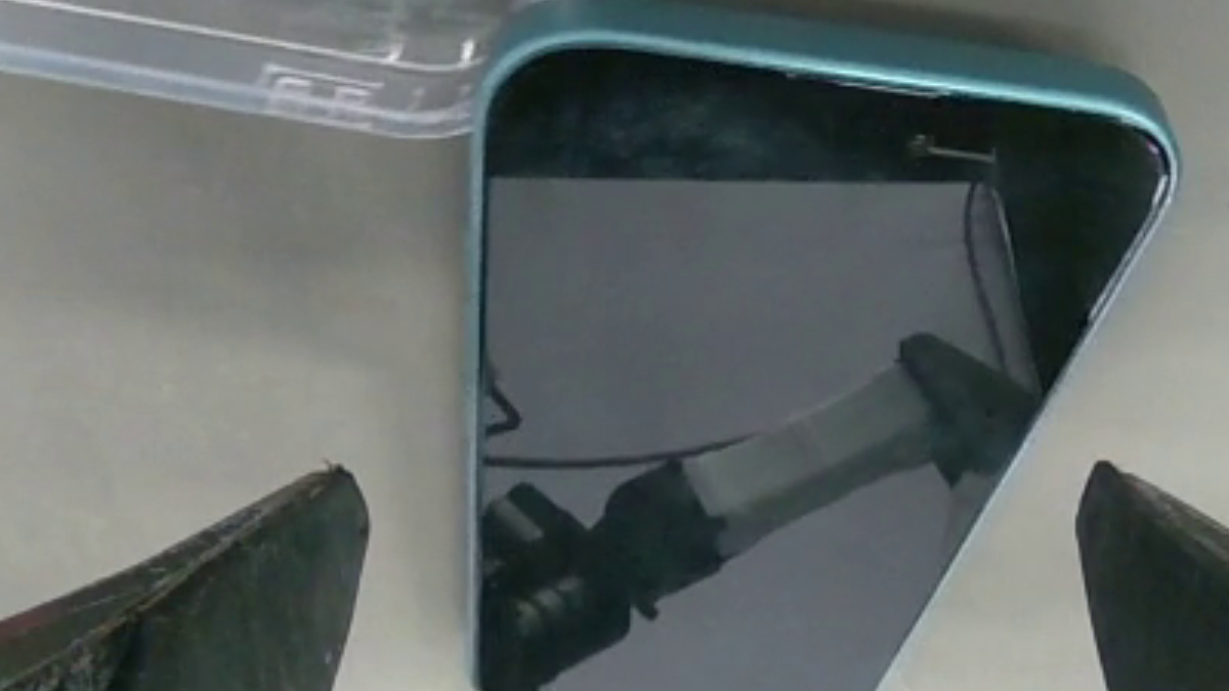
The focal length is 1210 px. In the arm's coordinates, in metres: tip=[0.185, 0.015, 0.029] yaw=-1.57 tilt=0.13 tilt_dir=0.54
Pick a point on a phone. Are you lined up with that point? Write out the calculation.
Phone: pixel (797, 265)
Going straight down, the gripper lands at: (730, 410)
Gap right in the picture: about 0.008 m
Gap up in the picture: about 0.027 m
Picture right, in the arm's axes = (cos(yaw), sin(yaw)) = (cos(-1.57), sin(-1.57)) = (0.001, -1.000)
Picture up, in the arm's axes = (-sin(yaw), cos(yaw)) = (1.000, 0.001)
Move = gap right * picture right + gap up * picture up = 0.008 * (0.001, -1.000) + 0.027 * (1.000, 0.001) = (0.027, -0.008) m
Target = tip + move = (0.185, 0.015) + (0.027, -0.008) = (0.212, 0.007) m
Distance to move = sqrt(0.027^2 + (-0.008)^2) = 0.028 m
Lined up (within 0.02 m)? 0.028 >= 0.02, so no
